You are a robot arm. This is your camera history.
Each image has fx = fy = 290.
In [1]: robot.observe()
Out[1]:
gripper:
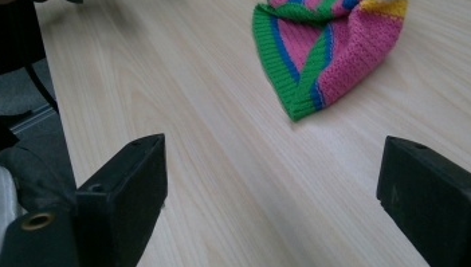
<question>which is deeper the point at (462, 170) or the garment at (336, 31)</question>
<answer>garment at (336, 31)</answer>
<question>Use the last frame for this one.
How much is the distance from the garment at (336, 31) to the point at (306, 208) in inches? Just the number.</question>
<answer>5</answer>
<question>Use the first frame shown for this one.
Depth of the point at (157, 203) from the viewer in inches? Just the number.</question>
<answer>3</answer>
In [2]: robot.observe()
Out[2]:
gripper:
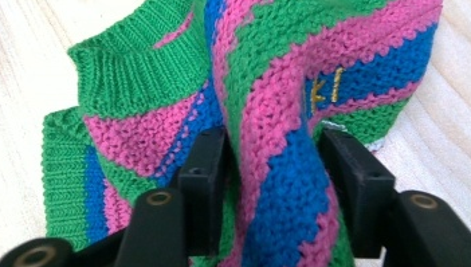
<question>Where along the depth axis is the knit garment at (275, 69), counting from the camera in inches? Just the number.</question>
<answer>3</answer>
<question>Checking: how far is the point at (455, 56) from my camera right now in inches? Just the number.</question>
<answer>5</answer>
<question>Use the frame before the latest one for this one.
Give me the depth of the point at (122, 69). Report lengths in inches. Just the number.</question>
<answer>11</answer>
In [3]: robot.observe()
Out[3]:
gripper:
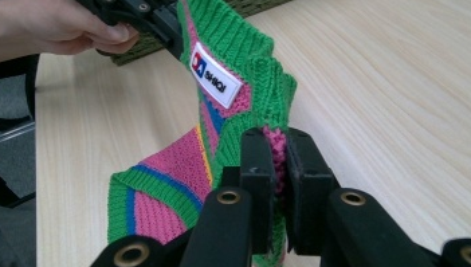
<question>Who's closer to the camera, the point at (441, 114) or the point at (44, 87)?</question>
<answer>point at (441, 114)</answer>
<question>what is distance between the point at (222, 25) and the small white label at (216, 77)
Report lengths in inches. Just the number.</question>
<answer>1</answer>
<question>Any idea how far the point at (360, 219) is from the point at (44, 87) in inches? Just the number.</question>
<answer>17</answer>
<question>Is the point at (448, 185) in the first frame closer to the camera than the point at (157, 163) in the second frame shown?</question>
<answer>Yes.</answer>
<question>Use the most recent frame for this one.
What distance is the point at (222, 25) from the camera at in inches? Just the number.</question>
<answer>5</answer>
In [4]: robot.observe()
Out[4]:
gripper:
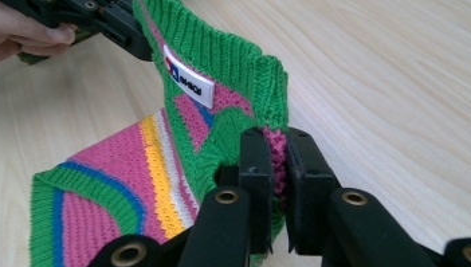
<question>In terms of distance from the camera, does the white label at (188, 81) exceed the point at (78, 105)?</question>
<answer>No.</answer>
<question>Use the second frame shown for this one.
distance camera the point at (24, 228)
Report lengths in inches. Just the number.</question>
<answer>5</answer>
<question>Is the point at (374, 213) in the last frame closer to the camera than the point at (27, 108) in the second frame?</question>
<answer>Yes.</answer>
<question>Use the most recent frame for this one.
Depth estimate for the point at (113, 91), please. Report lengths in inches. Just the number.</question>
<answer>11</answer>
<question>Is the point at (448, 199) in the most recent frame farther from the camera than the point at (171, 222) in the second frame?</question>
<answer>Yes.</answer>
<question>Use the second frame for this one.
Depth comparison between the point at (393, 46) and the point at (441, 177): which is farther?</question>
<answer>point at (441, 177)</answer>
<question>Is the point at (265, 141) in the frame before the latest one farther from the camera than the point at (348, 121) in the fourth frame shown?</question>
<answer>No.</answer>
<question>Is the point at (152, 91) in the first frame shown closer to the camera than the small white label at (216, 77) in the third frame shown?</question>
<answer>No.</answer>
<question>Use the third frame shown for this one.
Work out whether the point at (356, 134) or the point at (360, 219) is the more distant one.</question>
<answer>point at (356, 134)</answer>
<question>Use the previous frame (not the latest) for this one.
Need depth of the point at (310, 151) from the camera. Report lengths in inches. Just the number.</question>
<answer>3</answer>
